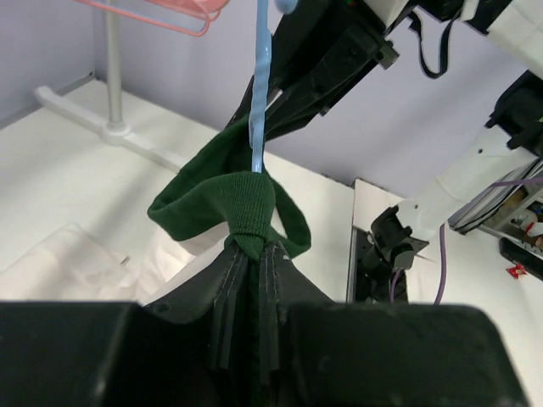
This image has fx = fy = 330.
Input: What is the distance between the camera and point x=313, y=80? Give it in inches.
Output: 8.6 in
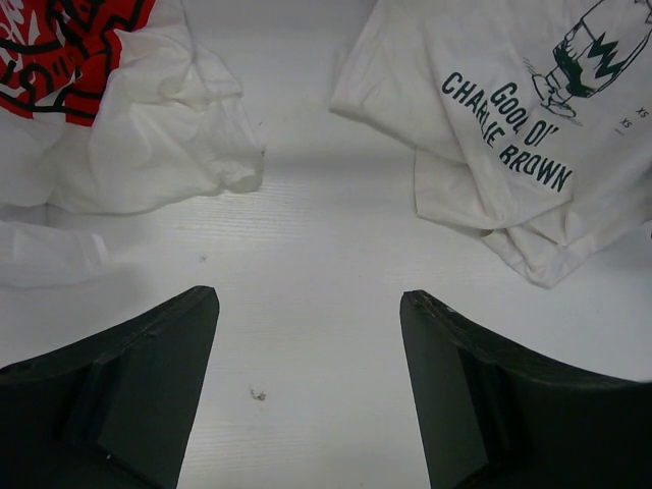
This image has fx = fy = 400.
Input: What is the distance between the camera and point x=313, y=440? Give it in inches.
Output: 16.9 in
